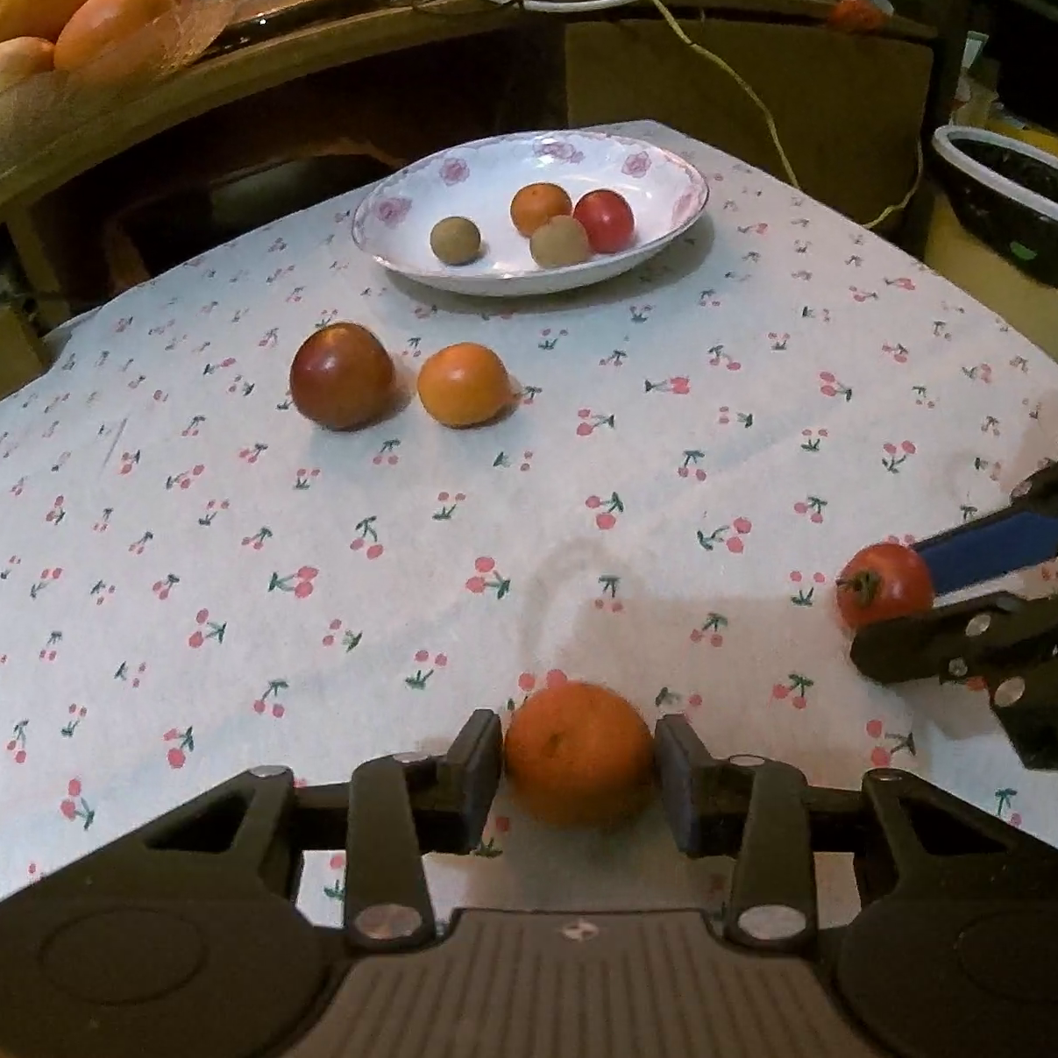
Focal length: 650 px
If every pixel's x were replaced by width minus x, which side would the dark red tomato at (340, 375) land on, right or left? right
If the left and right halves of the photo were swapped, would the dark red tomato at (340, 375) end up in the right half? yes
